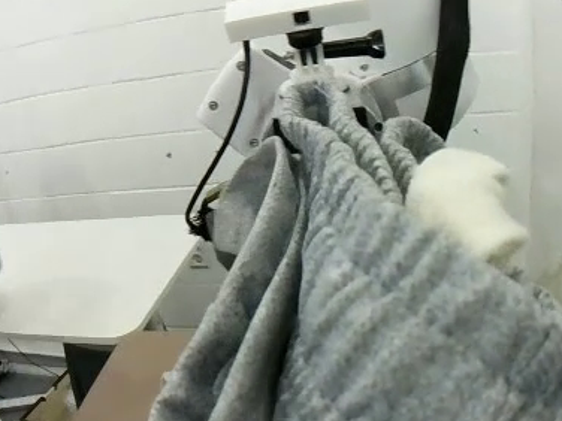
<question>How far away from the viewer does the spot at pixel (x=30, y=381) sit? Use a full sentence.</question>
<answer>The range from the camera to the spot at pixel (x=30, y=381) is 195.9 cm.</answer>
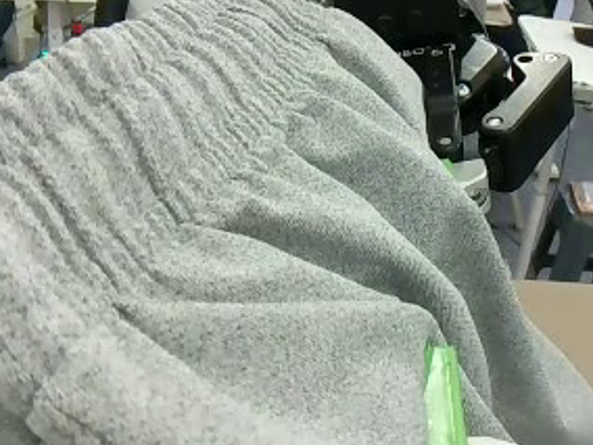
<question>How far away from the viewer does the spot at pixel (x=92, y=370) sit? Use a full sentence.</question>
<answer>The range from the camera to the spot at pixel (x=92, y=370) is 8.8 cm.</answer>
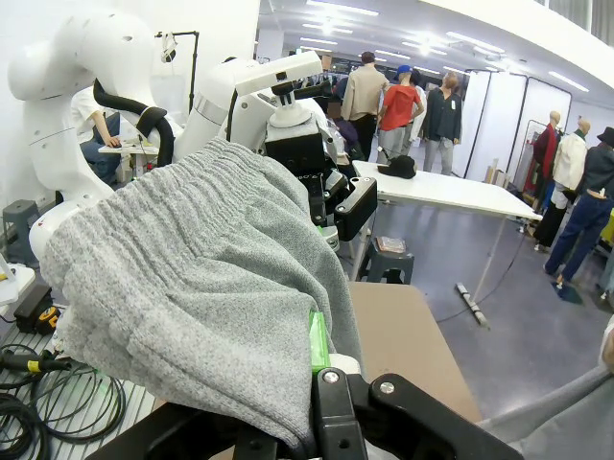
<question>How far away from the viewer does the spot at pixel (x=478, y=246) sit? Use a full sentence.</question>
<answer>The range from the camera to the spot at pixel (x=478, y=246) is 334.6 cm.</answer>
